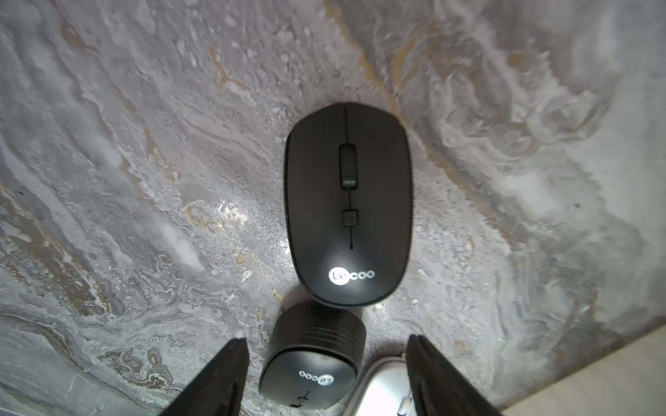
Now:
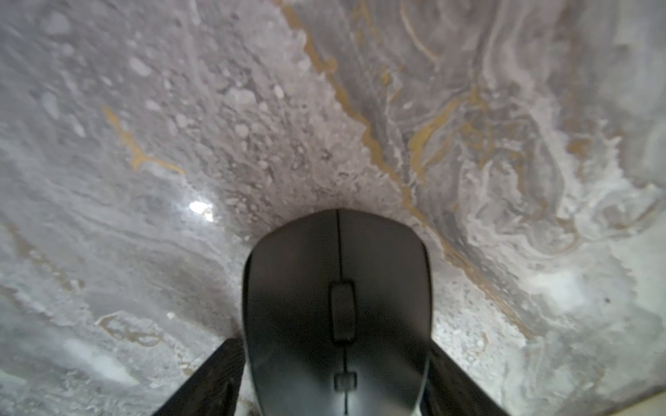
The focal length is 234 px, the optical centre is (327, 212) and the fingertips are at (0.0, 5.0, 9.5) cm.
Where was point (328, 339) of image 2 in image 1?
[338, 185]
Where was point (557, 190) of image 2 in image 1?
[507, 97]
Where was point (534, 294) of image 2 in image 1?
[508, 196]
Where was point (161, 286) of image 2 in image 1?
[227, 179]
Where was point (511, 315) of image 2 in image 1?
[491, 218]
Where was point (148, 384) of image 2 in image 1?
[210, 270]
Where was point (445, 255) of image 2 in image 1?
[427, 155]
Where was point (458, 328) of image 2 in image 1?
[447, 229]
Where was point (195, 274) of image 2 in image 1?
[250, 169]
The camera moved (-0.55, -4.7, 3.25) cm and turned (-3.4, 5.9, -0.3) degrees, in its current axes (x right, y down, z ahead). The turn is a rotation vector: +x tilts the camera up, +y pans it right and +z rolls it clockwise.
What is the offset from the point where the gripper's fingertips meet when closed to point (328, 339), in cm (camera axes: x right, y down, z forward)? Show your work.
Match in image 1: (338, 185)
Lens distortion: small
Without the rotation = (338, 185) rotated by (3.4, -5.9, 0.3) degrees = (314, 171)
Parallax in y = 171 − 339 = -168 px
Pixels from centre = 171 − 212 = -41 px
Depth = (focal length × move down − pixels from centre × move ahead) / parallax = (234 × (-4.7) − (-41) × 3.25) / (-168) = (-1099.8 − (-133.25)) / (-168) = -966.55 / (-168) = 5.8 cm
Right of the camera ≈ 0.0 cm
Down from the camera ≈ 2.9 cm
From the fingertips = (right, down, depth) − fingertips = (0.0, 2.9, 5.8) − (0.0, 5.0, 9.5) = (0.0, -2.1, -3.7) cm
Between the fingers? no
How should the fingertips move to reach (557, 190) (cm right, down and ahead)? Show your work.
Match in image 1: (507, 97)
Lens distortion: small
Without the rotation = (507, 97) rotated by (3.4, -5.9, 0.3) degrees = (477, 89)
Parallax in y = 89 − 190 = -101 px
Pixels from centre = 89 − 212 = -123 px
Depth = (focal length × move down − pixels from centre × move ahead) / parallax = (234 × (-4.7) − (-123) × 3.25) / (-101) = (-1099.8 − (-399.75)) / (-101) = -700.05 / (-101) = 6.9 cm
Right of the camera = (x − centre x) × depth / focal length = (557 − 327) × 6.9 / 234 = 6.8 cm
Down from the camera = (y − centre y) × depth / focal length = (190 − 212) × 6.9 / 234 = -0.6 cm
From the fingertips = (right, down, depth) − fingertips = (6.8, -0.6, 6.9) − (0.0, 5.0, 9.5) = (6.8, -5.6, -2.6) cm
Between the fingers? no
